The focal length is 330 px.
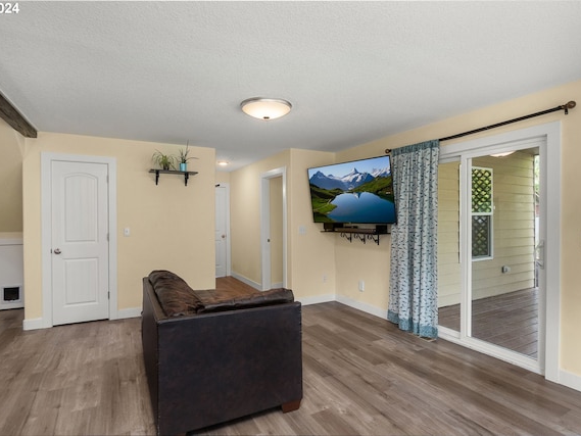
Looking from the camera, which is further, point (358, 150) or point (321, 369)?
point (358, 150)

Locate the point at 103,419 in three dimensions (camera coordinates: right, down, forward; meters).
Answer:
(-1.22, 1.31, 2.20)

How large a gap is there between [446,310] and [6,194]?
5.84 meters

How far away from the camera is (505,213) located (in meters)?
3.28

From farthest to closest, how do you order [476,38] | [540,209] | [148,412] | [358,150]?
[358,150], [540,209], [148,412], [476,38]

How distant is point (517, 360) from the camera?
287cm

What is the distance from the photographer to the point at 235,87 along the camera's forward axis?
8.55ft

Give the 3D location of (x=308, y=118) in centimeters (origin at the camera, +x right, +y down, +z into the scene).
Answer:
(19, -103, 344)

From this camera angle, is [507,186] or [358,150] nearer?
[507,186]

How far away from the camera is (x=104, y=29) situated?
5.96 feet

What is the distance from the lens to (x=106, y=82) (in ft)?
8.26

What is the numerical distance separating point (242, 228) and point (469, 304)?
14.7 ft

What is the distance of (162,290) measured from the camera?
2.37 m

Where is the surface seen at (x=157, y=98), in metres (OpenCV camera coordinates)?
(-1.13, -1.02, 2.86)

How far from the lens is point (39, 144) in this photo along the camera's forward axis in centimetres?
398

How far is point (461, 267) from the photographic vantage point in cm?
338

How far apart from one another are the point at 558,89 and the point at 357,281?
3136 millimetres

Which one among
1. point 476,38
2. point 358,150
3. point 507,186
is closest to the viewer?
point 476,38

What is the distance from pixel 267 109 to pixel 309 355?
2299mm

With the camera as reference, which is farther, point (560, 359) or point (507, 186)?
point (507, 186)

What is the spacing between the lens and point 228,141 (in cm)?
442

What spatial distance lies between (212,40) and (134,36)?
1.41 feet

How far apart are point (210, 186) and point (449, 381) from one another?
3.72 m
